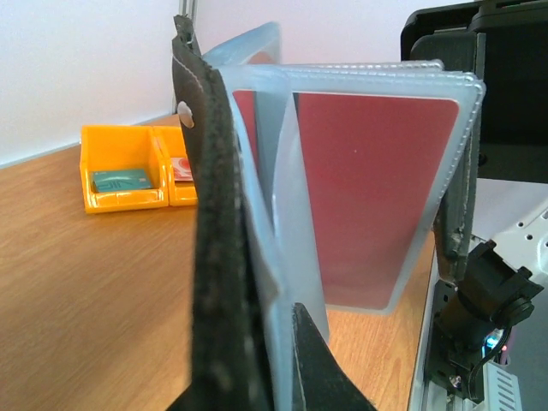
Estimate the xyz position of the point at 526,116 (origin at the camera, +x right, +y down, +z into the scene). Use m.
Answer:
(0.098, -0.033, 0.128)

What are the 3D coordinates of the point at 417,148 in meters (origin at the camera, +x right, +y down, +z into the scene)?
(0.037, -0.014, 0.084)

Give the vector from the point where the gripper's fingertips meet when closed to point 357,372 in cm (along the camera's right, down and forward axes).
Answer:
(10.4, 17.2, 31.1)

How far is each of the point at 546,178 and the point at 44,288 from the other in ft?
1.585

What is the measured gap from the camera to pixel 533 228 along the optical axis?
0.375 meters

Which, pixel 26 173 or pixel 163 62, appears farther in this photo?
pixel 163 62

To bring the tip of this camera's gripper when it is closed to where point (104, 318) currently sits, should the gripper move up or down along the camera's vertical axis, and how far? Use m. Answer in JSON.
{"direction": "down", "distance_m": 0.101}

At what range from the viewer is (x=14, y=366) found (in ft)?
1.077

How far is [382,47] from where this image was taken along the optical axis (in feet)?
2.096

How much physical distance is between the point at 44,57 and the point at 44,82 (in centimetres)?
4.2

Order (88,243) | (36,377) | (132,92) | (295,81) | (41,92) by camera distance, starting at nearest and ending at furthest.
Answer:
(295,81), (36,377), (88,243), (41,92), (132,92)

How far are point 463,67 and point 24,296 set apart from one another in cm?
47.3

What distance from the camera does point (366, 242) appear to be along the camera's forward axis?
110mm

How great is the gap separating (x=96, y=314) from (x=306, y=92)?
0.407 m

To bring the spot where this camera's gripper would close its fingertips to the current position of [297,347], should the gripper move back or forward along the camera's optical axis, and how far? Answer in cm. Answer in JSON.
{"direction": "back", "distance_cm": 2.7}

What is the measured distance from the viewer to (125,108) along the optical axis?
2.537 feet

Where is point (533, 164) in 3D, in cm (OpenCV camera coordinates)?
(10.9, -1.6, 13.8)

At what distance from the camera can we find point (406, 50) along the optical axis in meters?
0.134

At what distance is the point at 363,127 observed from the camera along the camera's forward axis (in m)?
0.083

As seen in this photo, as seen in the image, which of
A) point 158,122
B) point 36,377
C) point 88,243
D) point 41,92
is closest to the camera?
point 36,377

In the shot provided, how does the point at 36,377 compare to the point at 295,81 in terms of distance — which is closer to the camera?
the point at 295,81

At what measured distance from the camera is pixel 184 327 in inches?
15.86

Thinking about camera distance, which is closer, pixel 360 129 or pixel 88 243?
pixel 360 129

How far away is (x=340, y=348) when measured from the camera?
426 mm

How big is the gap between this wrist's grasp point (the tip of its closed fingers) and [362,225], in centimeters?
4.0

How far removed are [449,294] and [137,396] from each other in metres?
0.470

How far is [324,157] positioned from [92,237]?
1.584 ft
